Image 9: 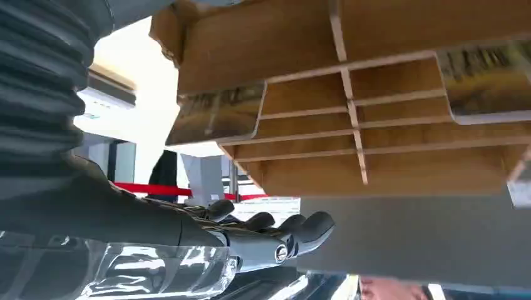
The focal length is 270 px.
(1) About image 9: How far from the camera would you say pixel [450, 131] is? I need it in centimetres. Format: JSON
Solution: {"value_cm": 17.8}
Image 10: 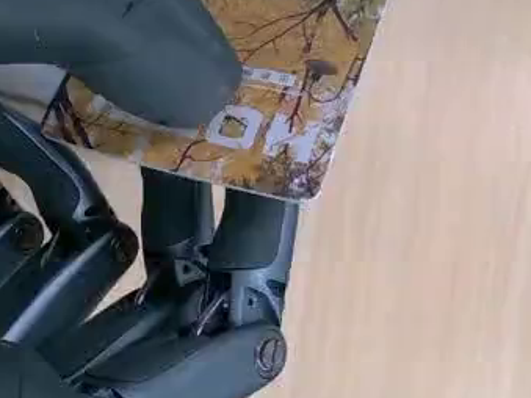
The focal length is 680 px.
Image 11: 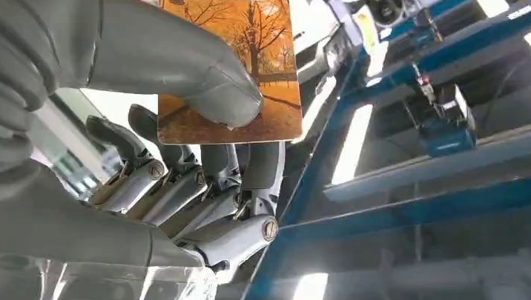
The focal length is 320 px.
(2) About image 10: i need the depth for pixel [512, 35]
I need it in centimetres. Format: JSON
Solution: {"value_cm": 30.9}
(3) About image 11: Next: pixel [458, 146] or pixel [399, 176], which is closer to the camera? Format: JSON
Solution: {"value": "pixel [458, 146]"}
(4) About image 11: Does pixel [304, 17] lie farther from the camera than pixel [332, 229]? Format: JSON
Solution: {"value": true}
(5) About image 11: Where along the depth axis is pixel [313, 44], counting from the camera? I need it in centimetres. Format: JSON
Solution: {"value_cm": 785.4}
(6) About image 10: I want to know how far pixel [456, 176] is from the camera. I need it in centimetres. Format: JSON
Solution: {"value_cm": 28.7}
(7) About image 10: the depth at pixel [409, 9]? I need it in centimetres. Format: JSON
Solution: {"value_cm": 27.9}
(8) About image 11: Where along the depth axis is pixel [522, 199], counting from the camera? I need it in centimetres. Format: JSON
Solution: {"value_cm": 175.1}
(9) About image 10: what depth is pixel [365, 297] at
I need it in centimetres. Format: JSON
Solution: {"value_cm": 26.0}
